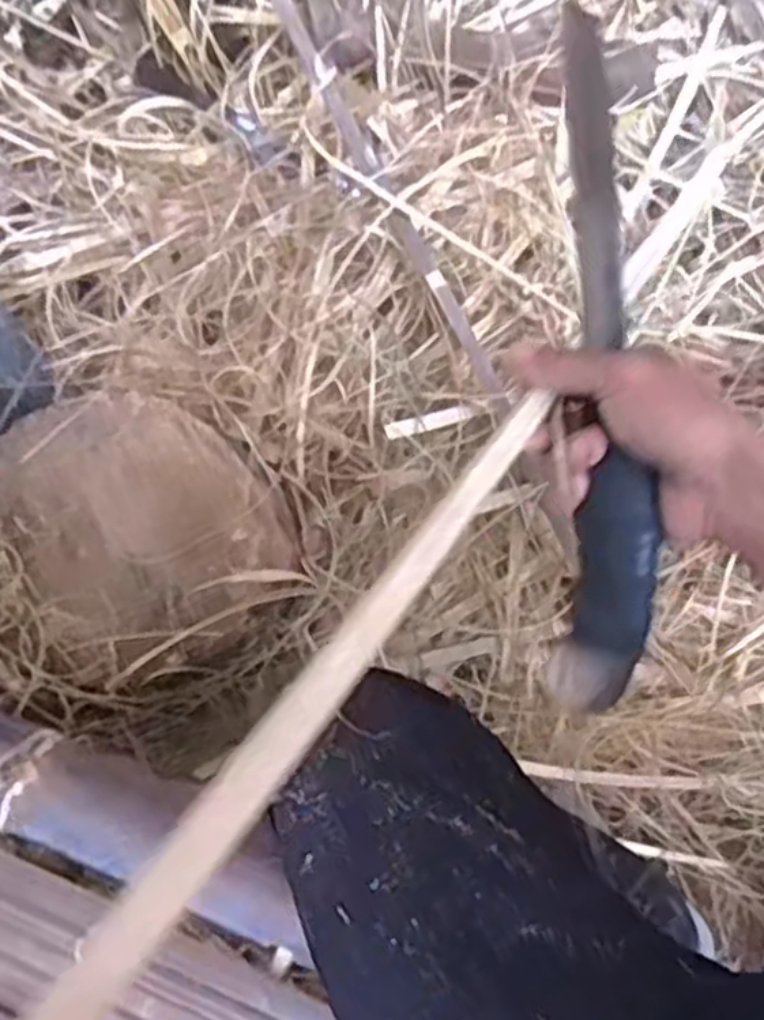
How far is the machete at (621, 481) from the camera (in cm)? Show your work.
Endpoints: (594, 17), (585, 714)
Real span ≈ 34.2 cm
Span in pixels = √((594 − 585)² + (714 − 17)²) = 697 px
Focal length ≈ 930 px
Distance = focal length × real span / span in pixels = 930 × 34.2 / 697 = 45.6 cm
